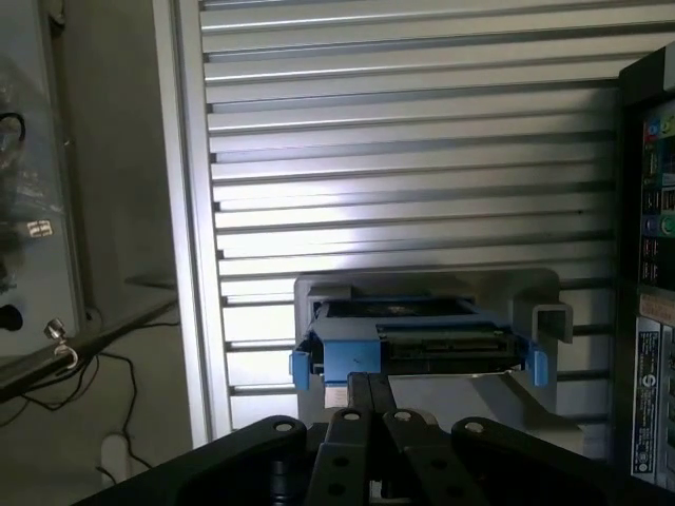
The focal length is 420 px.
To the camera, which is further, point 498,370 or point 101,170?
point 101,170

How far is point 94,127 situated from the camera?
1151 mm

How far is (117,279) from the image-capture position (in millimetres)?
1185

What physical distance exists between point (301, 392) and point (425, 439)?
0.871 feet

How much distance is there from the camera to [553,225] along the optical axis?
33.4cm

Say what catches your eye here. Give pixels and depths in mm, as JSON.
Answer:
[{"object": "disk", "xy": [417, 343], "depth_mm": 194}]

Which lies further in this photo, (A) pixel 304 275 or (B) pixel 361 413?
(A) pixel 304 275

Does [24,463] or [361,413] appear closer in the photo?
[361,413]

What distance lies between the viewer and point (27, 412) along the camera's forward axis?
1.276 m

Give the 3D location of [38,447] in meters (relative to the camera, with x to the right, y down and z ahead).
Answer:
(-0.933, 0.594, 1.283)

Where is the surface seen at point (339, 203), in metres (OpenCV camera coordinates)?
(0.002, -0.044, 0.339)

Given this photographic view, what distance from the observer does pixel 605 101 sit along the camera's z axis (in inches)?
12.68

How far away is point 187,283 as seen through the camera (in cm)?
35.0

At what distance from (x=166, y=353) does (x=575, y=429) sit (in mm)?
1205

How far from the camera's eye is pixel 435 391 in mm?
346

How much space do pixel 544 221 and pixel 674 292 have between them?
9.8 centimetres

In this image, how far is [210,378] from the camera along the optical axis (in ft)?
1.200

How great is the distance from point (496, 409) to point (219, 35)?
34.8 centimetres
